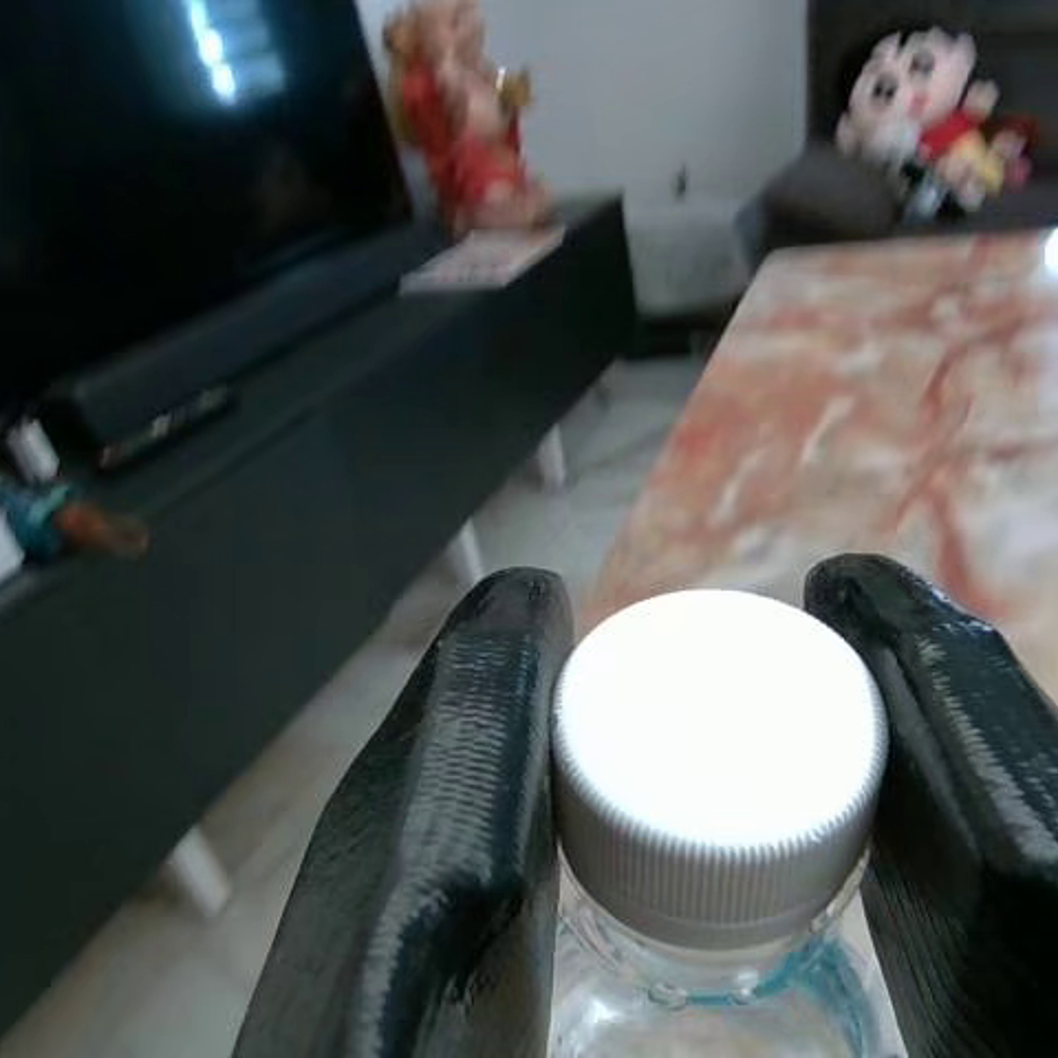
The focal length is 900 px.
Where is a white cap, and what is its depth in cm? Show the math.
Pixel: (719, 737)
Edges: (720, 591), (720, 948)
Span in the image = 948 − 591 = 357 px
Real span ≈ 3.1 cm
Depth = focal length × real span / span in the image = 900 × 3.1 / 357 = 7.8 cm
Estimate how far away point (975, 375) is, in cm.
51.5
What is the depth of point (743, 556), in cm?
39.4
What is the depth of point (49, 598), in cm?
80.5
